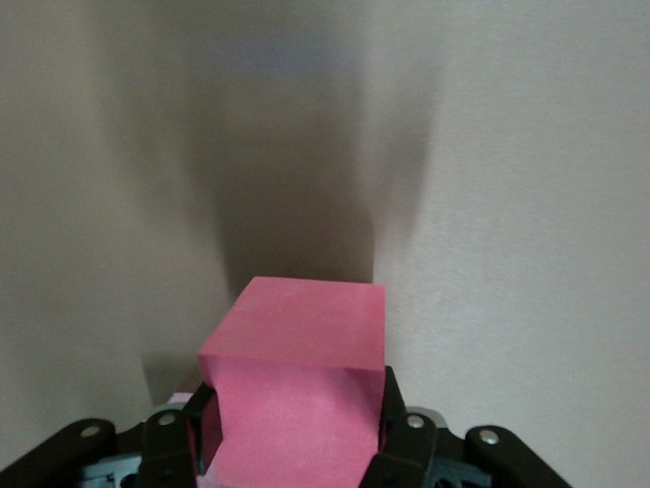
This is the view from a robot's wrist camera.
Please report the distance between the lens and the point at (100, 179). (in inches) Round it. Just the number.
8
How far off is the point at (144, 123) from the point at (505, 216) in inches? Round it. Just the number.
7
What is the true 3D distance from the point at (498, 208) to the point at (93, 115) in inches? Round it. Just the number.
7
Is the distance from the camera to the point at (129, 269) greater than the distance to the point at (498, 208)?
Yes.
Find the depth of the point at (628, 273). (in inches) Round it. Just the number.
7
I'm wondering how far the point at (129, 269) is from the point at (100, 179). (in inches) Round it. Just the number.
2
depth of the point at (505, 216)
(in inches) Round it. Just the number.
7
